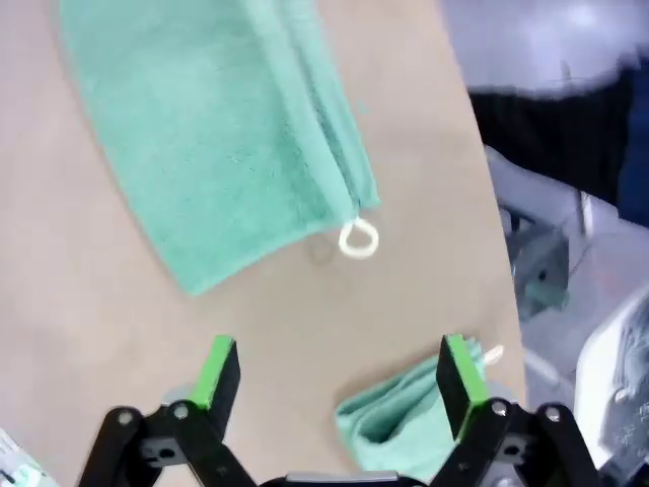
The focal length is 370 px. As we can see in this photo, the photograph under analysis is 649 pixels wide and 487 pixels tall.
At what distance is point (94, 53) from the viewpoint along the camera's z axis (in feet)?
0.684

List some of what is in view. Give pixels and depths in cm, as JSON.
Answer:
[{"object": "small folded towel", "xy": [402, 416], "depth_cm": 34.3}]

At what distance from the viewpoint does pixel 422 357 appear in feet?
1.180

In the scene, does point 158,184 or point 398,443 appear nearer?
point 158,184

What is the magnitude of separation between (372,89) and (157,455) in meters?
0.279

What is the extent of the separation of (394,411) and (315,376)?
89 millimetres

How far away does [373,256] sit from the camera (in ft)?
1.029

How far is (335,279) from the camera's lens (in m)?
0.310

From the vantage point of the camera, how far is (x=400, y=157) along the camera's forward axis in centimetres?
29.5

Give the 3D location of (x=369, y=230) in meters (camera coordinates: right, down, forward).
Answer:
(0.036, -0.017, 0.306)

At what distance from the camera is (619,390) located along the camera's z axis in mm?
538

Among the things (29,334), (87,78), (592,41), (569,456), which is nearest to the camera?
(569,456)

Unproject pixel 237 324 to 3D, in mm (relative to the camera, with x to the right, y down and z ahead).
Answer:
(-74, 61, 299)

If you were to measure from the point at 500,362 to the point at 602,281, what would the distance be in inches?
78.93

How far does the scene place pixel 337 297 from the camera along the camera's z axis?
31.5 cm

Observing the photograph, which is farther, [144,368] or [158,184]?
[144,368]

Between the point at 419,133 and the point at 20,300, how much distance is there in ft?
1.249

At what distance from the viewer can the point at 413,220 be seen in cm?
31.4
